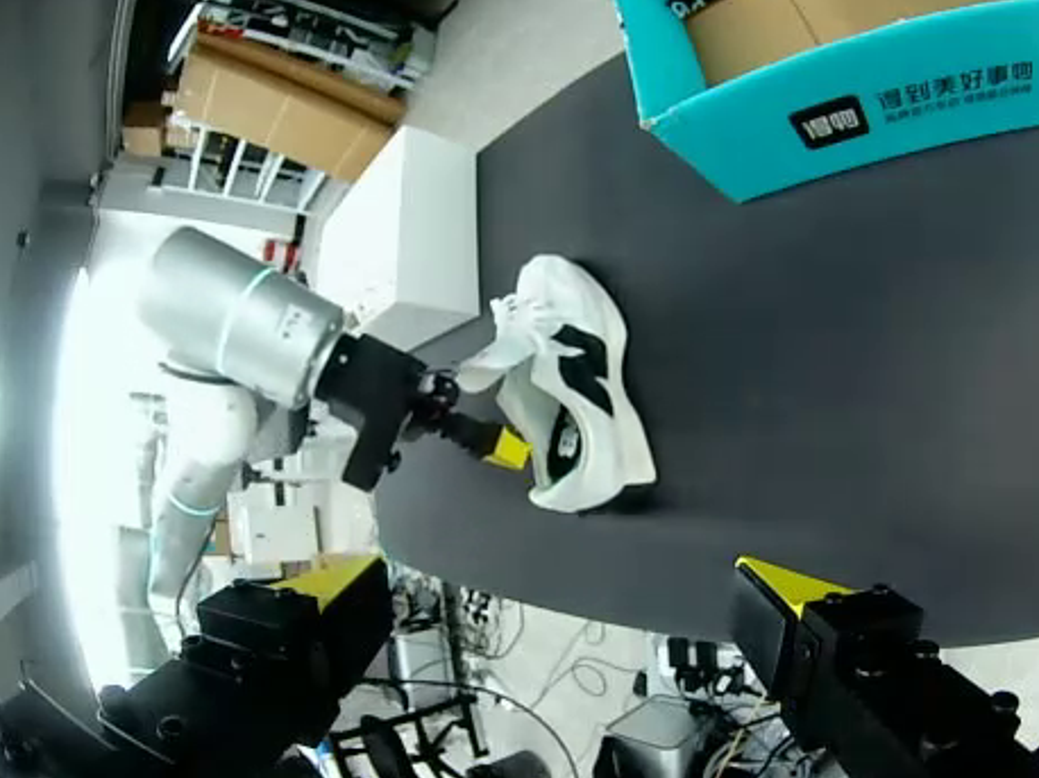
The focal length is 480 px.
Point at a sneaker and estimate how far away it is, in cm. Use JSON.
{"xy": [593, 407], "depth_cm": 44.1}
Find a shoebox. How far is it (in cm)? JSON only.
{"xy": [881, 98], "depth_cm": 23.5}
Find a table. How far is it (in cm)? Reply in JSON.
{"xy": [924, 361], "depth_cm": 29.5}
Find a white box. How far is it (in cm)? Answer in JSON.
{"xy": [393, 237], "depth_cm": 60.4}
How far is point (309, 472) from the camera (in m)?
3.407
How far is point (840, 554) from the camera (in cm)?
33.3
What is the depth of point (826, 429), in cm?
35.2
